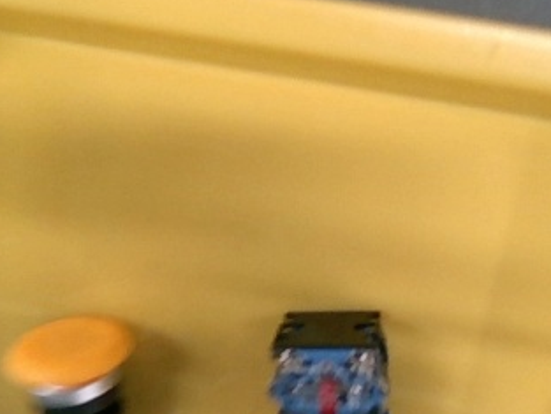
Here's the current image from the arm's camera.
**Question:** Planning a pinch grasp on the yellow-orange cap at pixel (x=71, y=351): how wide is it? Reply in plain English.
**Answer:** About 4.0 centimeters across.

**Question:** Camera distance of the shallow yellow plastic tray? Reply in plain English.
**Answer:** Roughly 22.2 centimeters.

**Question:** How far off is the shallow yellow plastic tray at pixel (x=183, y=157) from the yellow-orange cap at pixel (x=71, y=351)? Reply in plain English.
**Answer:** Roughly 7.4 centimeters.

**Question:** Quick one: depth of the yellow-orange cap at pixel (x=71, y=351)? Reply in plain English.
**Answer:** 22.5 centimeters from the camera.

